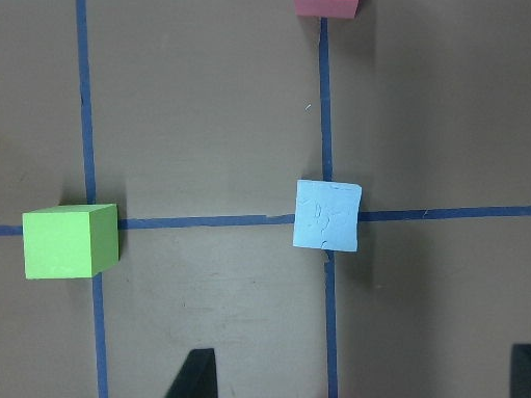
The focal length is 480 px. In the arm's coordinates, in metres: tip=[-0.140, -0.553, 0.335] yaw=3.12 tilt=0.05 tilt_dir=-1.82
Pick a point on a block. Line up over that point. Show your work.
Block: pixel (72, 241)
Where the gripper would land: (332, 228)
Error right in the picture: about -0.244 m
Error up in the picture: about -0.010 m
Picture right, in the arm's axes = (cos(yaw), sin(yaw)) = (cos(3.12), sin(3.12)) = (-1.000, 0.022)
Picture up, in the arm's axes = (-sin(yaw), cos(yaw)) = (-0.022, -1.000)
Move = error right * picture right + error up * picture up = -0.244 * (-1.000, 0.022) + (-0.010) * (-0.022, -1.000) = (0.244, 0.005) m
New position = tip + move = (-0.140, -0.553) + (0.244, 0.005) = (0.104, -0.548) m
Distance to move = sqrt(0.244^2 + 0.005^2) = 0.244 m
Lined up before the move (within 0.02 m)? 0.244 >= 0.02, so no
